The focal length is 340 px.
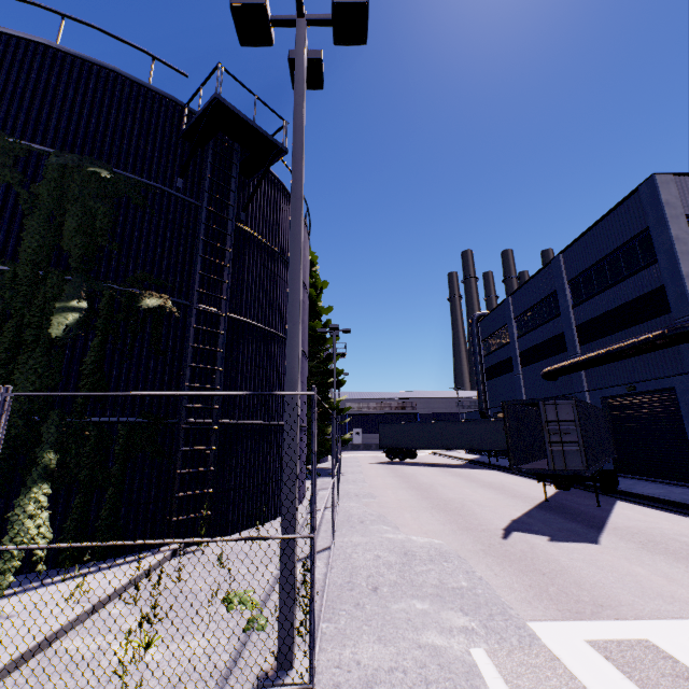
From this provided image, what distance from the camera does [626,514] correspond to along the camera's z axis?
37.6ft

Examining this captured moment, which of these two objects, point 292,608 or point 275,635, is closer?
point 292,608

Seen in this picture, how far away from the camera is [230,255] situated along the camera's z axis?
400 inches

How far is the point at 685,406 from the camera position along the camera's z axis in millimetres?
16156

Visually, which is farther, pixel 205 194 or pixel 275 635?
pixel 205 194

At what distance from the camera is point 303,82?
584cm

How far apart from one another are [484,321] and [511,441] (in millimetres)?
29202

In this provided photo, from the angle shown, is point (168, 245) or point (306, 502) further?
point (306, 502)

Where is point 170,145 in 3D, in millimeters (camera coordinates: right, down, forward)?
(-4956, -5662, 9820)

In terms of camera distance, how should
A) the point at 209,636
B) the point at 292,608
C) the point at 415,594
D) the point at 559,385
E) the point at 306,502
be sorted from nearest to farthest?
the point at 292,608, the point at 209,636, the point at 415,594, the point at 306,502, the point at 559,385

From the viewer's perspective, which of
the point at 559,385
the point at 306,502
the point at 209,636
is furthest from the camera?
the point at 559,385

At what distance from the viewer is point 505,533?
31.1 feet

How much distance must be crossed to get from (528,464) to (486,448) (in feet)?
52.7

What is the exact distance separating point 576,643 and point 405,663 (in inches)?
95.0

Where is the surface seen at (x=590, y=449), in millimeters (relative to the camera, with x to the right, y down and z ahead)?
(8429, 3597, 11805)

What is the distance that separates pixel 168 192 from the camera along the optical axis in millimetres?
9508

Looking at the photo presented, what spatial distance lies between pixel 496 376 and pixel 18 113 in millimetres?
37658

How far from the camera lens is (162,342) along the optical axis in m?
8.67

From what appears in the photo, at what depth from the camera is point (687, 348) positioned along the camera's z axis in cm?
1581

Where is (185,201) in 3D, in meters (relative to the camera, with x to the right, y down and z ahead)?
(-4.53, -4.07, 9.84)

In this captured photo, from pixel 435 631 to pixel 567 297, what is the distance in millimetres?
25435

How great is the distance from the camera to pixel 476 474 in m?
22.9

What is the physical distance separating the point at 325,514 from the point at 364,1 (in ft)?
42.4
